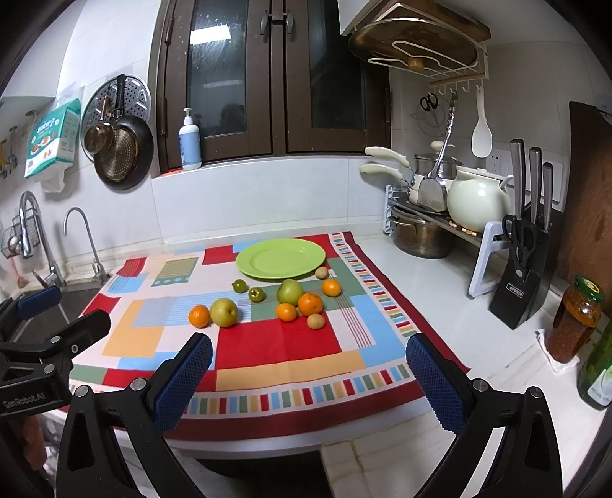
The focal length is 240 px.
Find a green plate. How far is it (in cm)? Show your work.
Pixel: (277, 258)
Edge pixels: (236, 263), (324, 254)
Apparent size = √((324 − 236)² + (263 − 254)²) = 88 px
Actual size ≈ 21.9 cm
Depth = focal length × actual size / apparent size = 240 × 21.9 / 88 = 59.7 cm
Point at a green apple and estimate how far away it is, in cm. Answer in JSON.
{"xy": [224, 312], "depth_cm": 35.7}
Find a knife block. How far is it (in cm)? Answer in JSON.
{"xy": [508, 303], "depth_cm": 32.6}
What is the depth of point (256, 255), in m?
0.61
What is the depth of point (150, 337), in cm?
33.7
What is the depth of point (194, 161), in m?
0.57
